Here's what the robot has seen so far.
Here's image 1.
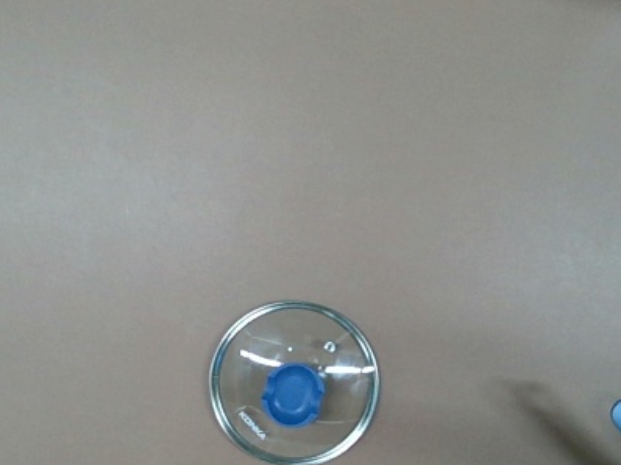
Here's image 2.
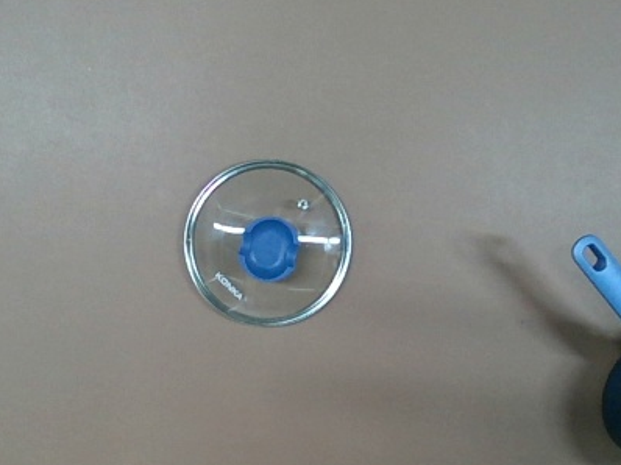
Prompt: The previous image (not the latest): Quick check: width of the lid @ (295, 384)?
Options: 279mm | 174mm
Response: 174mm

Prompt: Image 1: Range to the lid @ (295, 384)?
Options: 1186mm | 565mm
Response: 565mm

